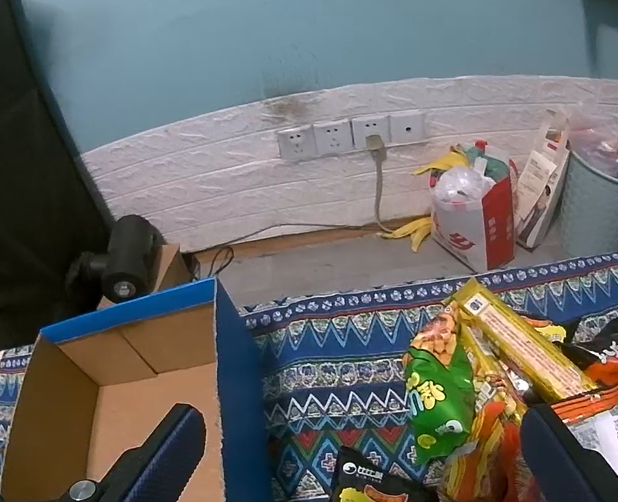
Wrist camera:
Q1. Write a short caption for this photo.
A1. An open cardboard box sits beside a pile of colourful snack packets on a patterned cloth.

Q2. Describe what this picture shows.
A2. Two dark gripper fingers reach over a blue patterned cloth holding an open box and assorted bright packets, with a row of wall sockets, a bin and bags in the background.

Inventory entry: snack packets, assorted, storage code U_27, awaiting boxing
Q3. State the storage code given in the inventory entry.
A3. The storage code is U_27.

Q4. The spot at pixel 372,349 — depth? Tell me briefly.
A4. 0.369 m.

Q5. Give me the depth of the spot at pixel 439,294. Answer in a sentence.
A5. The depth is 0.390 m.

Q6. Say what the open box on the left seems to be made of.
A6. Cardboard

Q7. Which one is more distant from the lens: the point seen at 437,400 or the spot at pixel 344,166? Tell me briefly.
A7. Farther: the spot at pixel 344,166

